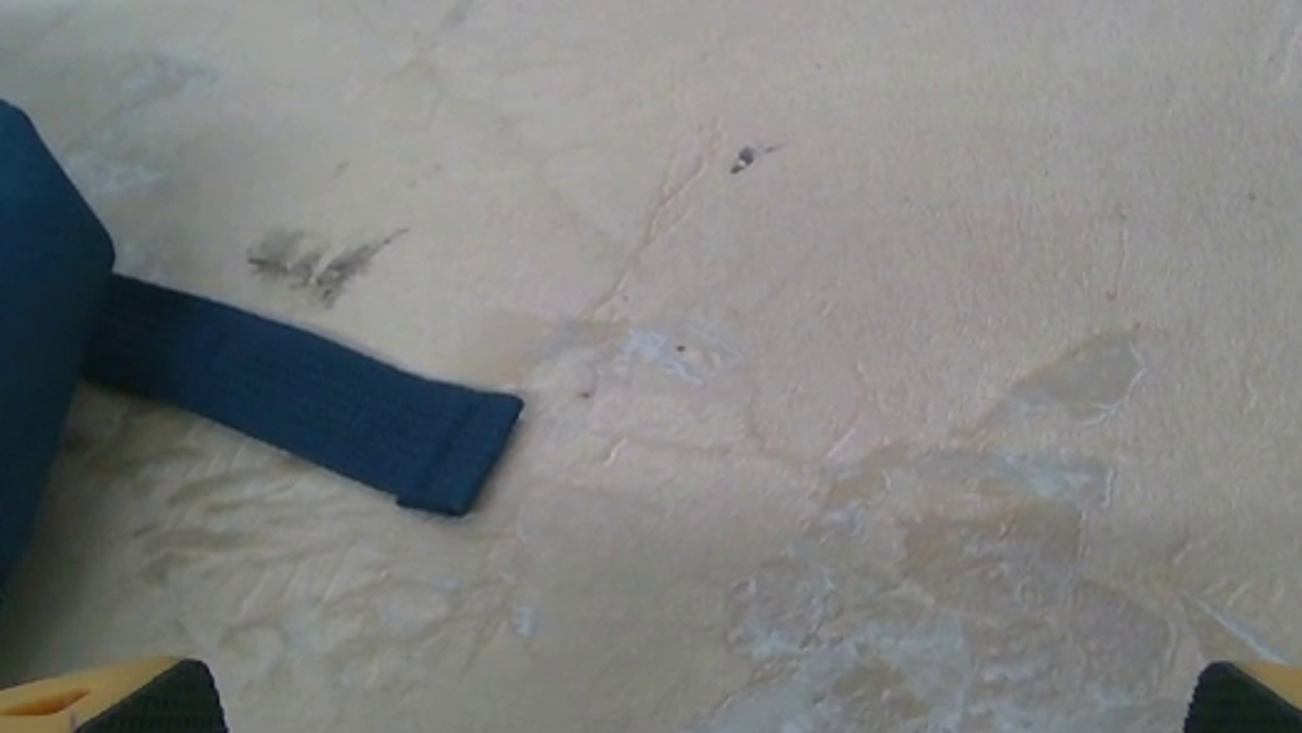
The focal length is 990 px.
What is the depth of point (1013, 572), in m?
0.159
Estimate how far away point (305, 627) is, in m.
0.165
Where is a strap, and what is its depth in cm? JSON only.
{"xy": [417, 440], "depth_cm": 18.4}
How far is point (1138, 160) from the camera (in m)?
0.211
